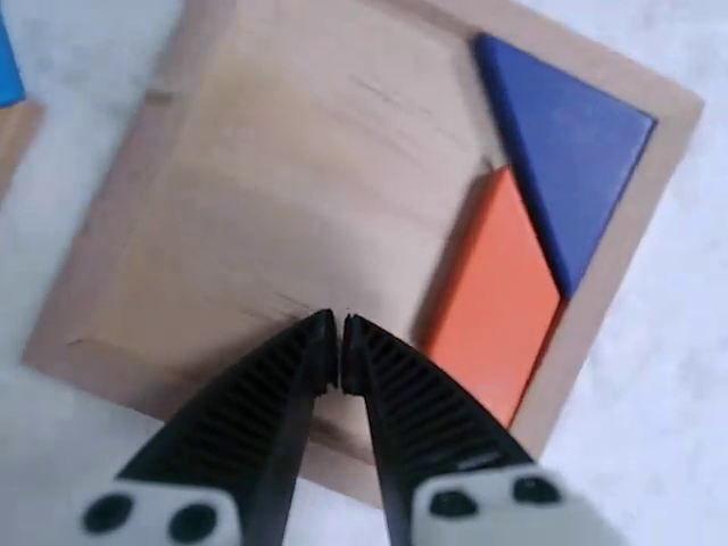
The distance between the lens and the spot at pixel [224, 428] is 9 cm.
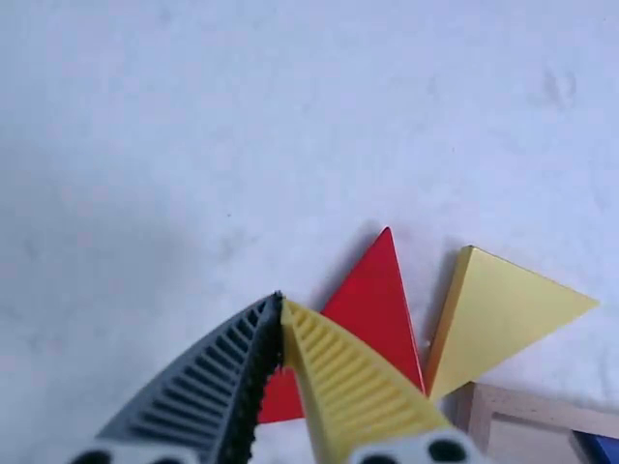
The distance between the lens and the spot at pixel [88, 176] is 16 cm.
